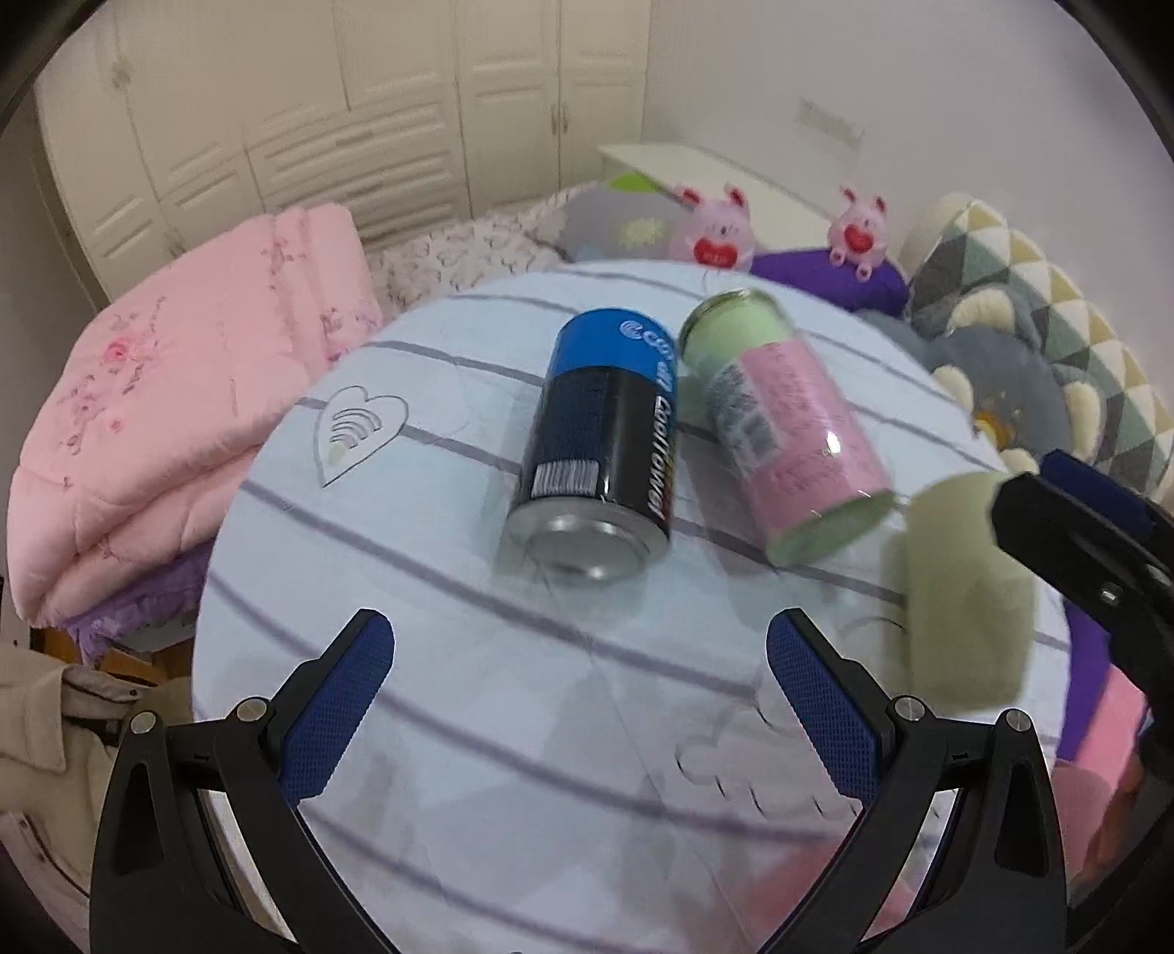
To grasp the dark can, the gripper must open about 2.2 inches.
